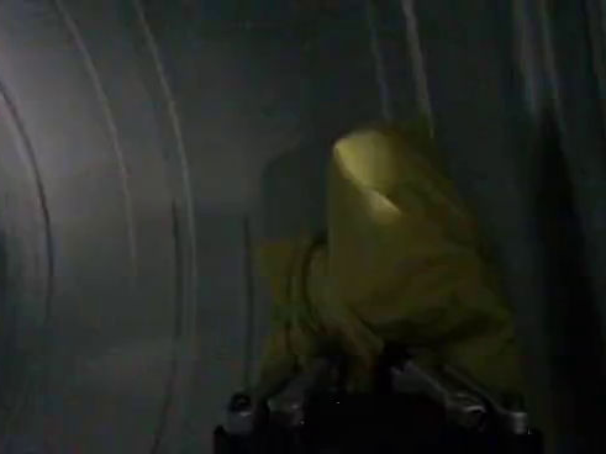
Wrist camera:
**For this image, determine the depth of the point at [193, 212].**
The camera is 18.9 centimeters from the point at [193, 212].

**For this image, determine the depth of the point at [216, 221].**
The camera is 18.6 centimeters from the point at [216, 221].

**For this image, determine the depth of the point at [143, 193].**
The camera is 19.6 centimeters from the point at [143, 193].

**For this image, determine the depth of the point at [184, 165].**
The camera is 19.0 centimeters from the point at [184, 165].

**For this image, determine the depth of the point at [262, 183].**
The camera is 18.1 centimeters from the point at [262, 183].

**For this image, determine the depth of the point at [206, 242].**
The camera is 18.8 centimeters from the point at [206, 242].

